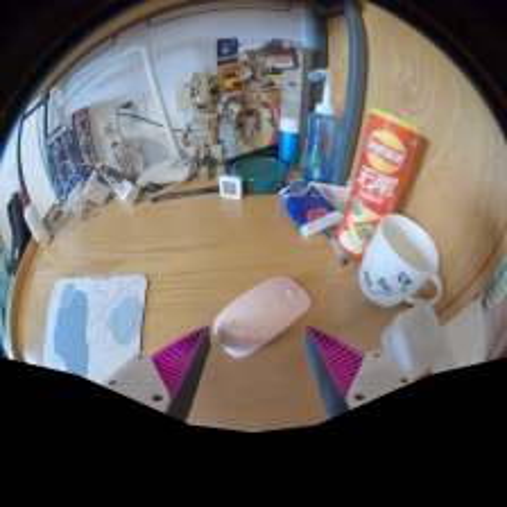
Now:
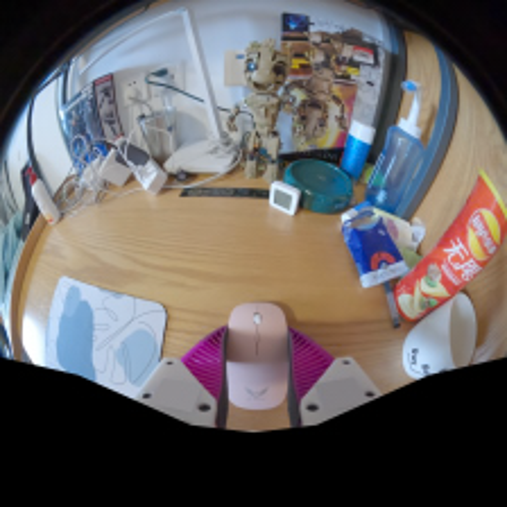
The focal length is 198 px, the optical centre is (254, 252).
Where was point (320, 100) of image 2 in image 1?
[252, 108]
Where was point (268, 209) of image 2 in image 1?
[220, 199]
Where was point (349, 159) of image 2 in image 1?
[284, 150]
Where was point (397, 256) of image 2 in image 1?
[331, 209]
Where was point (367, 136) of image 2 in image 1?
[295, 128]
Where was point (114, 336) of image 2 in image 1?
[105, 309]
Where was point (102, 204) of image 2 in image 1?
[88, 220]
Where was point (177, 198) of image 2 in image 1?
[149, 204]
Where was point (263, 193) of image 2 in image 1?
[215, 188]
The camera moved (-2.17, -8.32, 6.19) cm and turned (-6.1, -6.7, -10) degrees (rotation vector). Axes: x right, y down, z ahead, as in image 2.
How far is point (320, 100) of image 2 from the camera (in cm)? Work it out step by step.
Match in image 1: (252, 108)
Lens distortion: too large to triangulate
Estimated depth ≈ 26.1 cm
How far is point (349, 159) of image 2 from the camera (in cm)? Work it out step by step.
Match in image 1: (284, 150)
Lens distortion: too large to triangulate
Estimated depth ≈ 31.7 cm
